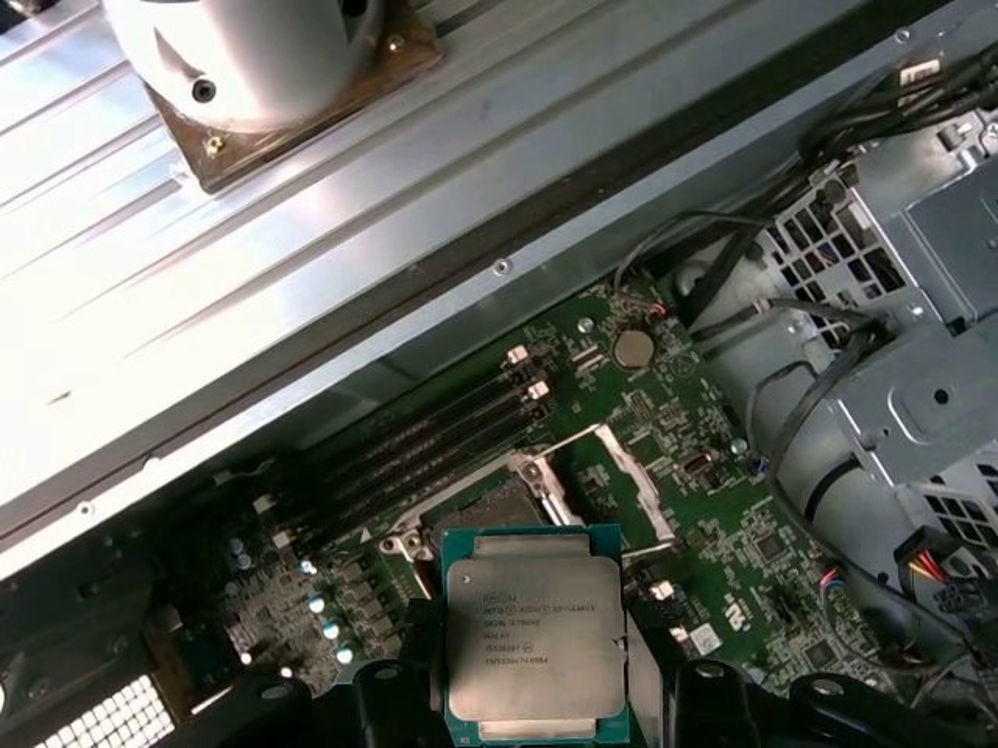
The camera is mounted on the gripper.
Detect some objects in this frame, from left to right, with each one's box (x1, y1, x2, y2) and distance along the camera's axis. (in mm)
1. silver metal cylinder: [104, 0, 384, 132], 299 mm
2. green computer motherboard: [173, 285, 892, 693], 323 mm
3. metal CPU socket: [446, 535, 627, 739], 144 mm
4. black cable: [613, 210, 772, 296], 298 mm
5. black cable: [692, 298, 872, 341], 295 mm
6. black cable: [744, 360, 819, 453], 332 mm
7. black cable: [803, 455, 862, 522], 320 mm
8. black cable: [897, 564, 918, 602], 289 mm
9. black cable: [934, 676, 998, 728], 298 mm

